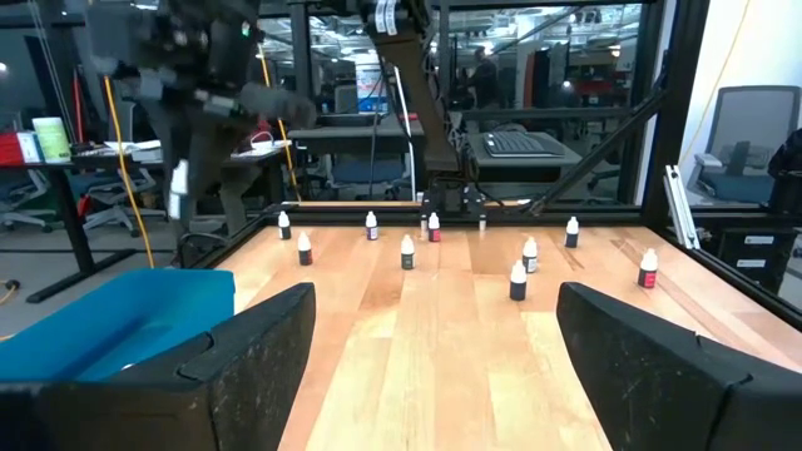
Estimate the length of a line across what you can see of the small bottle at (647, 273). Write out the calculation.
Physical size ≈ 5.0 cm
Opposite edges: (646, 287), (650, 249)
Apparent size = √((650 − 646)² + (287 − 249)²) = 38 px
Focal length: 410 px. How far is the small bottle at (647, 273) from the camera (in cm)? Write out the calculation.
Depth = focal length × physical size ÷ apparent size = 410 × 5.0 ÷ 38 = 53.9 cm
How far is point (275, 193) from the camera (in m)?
2.068
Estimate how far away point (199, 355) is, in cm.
6.5
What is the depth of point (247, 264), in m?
0.612
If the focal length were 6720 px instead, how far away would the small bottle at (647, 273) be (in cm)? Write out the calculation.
Depth = focal length × physical size ÷ apparent size = 6720 × 5.0 ÷ 38 = 884.2 cm
